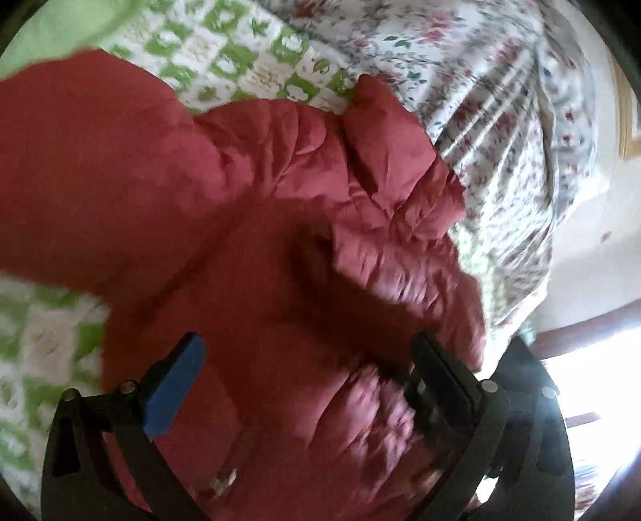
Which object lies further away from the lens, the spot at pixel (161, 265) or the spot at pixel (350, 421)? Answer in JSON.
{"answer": "spot at pixel (350, 421)"}
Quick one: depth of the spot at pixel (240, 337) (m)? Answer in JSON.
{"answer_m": 0.141}
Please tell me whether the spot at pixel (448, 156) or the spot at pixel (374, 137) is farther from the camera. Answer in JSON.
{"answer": "spot at pixel (448, 156)"}
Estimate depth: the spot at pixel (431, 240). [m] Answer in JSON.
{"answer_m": 0.366}
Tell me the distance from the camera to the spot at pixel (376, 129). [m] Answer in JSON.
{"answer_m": 0.219}
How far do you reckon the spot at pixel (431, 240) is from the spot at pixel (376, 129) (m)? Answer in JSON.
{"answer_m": 0.221}
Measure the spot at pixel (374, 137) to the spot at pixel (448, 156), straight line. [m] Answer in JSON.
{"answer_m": 0.211}
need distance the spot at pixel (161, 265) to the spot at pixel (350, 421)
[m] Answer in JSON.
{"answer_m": 0.194}
